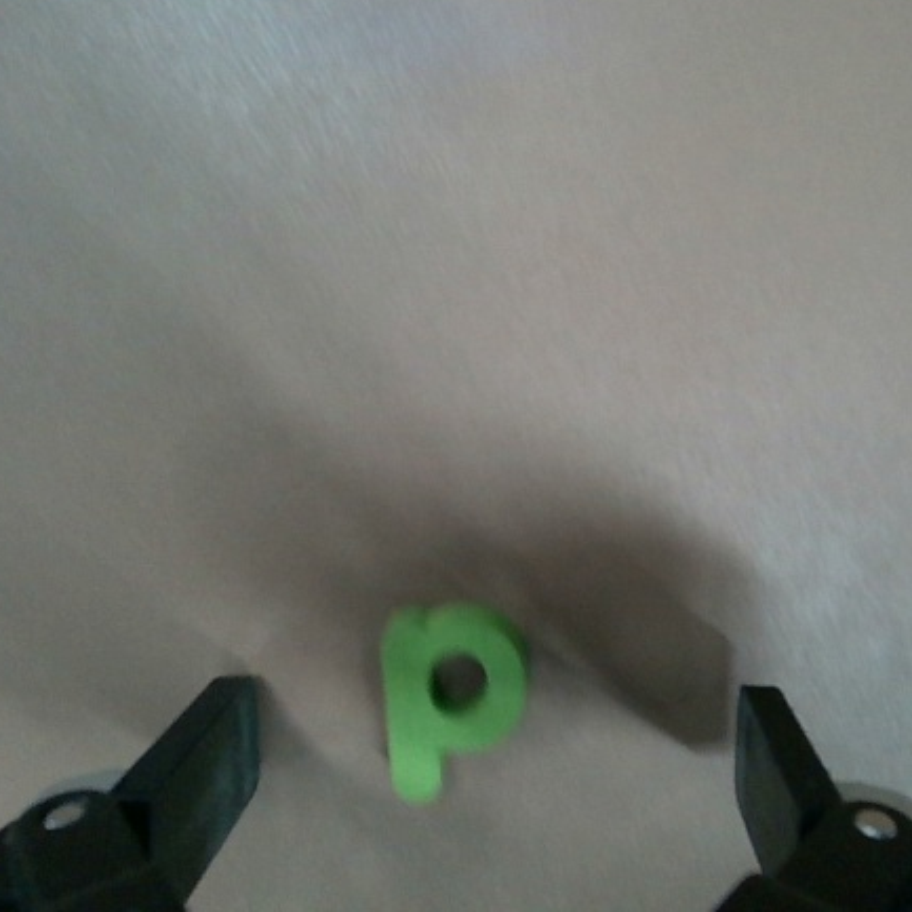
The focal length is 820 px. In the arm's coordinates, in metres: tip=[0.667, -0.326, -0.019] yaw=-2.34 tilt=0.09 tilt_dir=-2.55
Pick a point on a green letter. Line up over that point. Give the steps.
Green letter: at (456, 691)
Where the gripper would land: (498, 724)
Offset right in the image ≈ -0.008 m
Offset up in the image ≈ 0.013 m
Image right, in the arm's axes = (cos(yaw), sin(yaw)) = (cos(-2.34), sin(-2.34)) = (-0.696, -0.718)
Image up, in the arm's axes = (-sin(yaw), cos(yaw)) = (0.718, -0.696)
Move = offset right * image right + offset up * image up = -0.008 * (-0.696, -0.718) + 0.013 * (0.718, -0.696) = (0.015, -0.003) m
Goal = tip + move = (0.667, -0.326) + (0.015, -0.003) = (0.682, -0.329) m
Length of the move = sqrt(0.015^2 + (-0.003)^2) = 0.015 m
Lined up before moving (within 0.02 m)? 0.015 < 0.02, so yes
